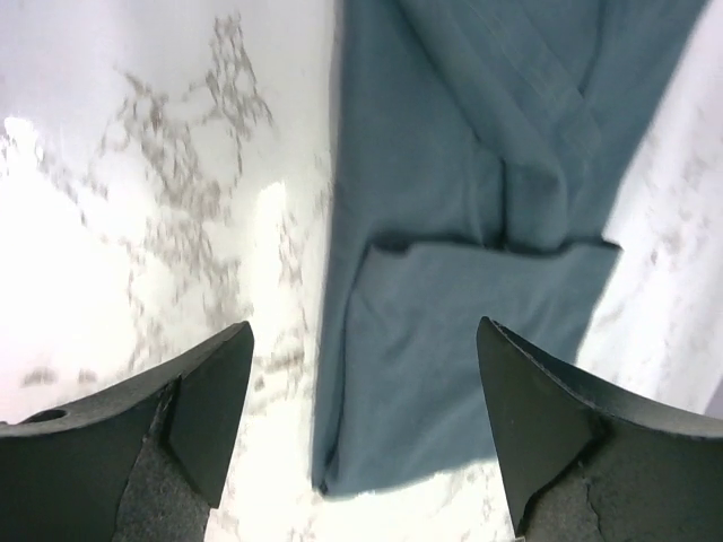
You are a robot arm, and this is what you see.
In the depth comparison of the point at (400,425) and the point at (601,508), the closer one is the point at (601,508).
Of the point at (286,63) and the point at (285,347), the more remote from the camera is the point at (285,347).
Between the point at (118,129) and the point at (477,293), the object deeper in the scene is the point at (477,293).
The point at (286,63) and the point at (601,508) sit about 8.1 inches from each other.
